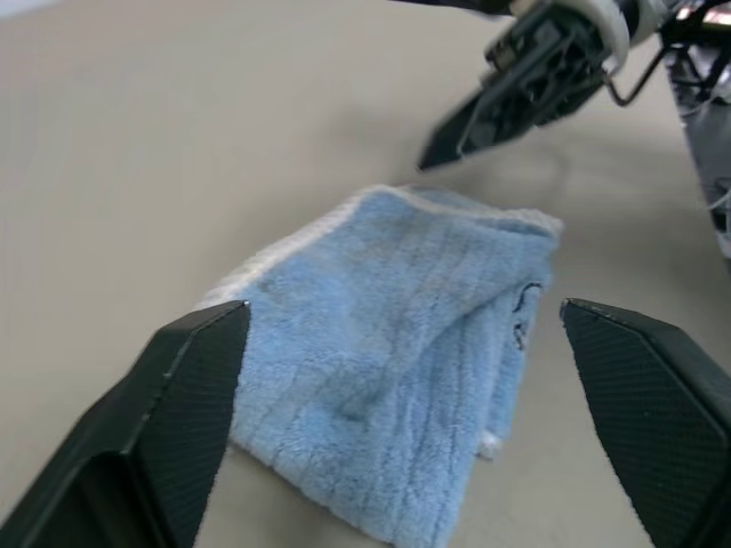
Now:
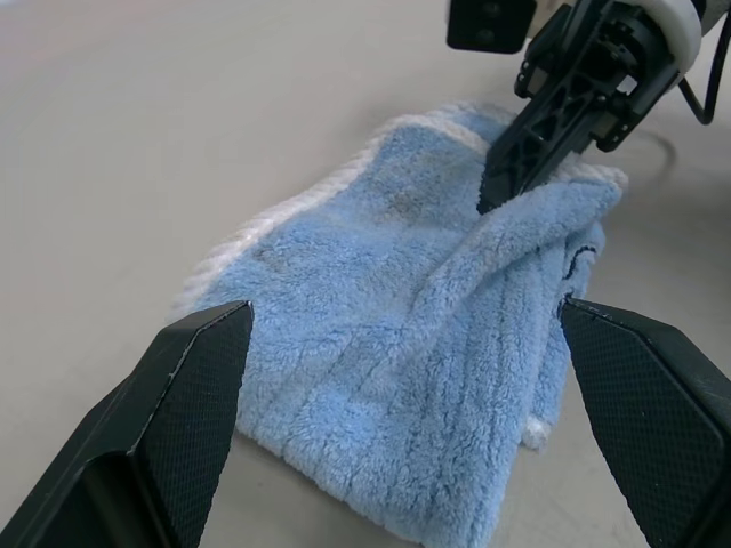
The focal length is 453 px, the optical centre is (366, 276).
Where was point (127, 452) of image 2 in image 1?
on the gripper
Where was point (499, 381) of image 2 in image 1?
[459, 403]
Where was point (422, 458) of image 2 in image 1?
[394, 468]
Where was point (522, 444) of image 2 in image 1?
[479, 455]
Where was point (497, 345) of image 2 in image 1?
[457, 372]
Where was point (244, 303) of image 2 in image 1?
on the gripper
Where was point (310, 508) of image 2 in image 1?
[293, 513]
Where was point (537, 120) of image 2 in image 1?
moved
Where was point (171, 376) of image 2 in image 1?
on the gripper
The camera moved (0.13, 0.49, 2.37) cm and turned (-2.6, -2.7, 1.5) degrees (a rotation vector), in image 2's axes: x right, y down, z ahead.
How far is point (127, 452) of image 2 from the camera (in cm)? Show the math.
In image 1: it moves with the camera, so can't triangulate
Depth by eye ≈ 5.6 cm
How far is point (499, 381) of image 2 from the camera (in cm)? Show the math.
In image 1: (459, 403)
Lens distortion: small
Without the rotation = (459, 403) rotated by (2.6, 2.7, -1.5) degrees = (483, 380)
Disparity in x = 483 - 499 = -16 px
Pixels from centre = 483 - 366 = 117 px
Depth = (focal length * move right - pixels from centre * move ahead) / disparity = (453 * 0.13 - 117 * 2.37) / (-16) = (58.89 - 277.29) / (-16) = -218.4 / (-16) = 13.7 cm
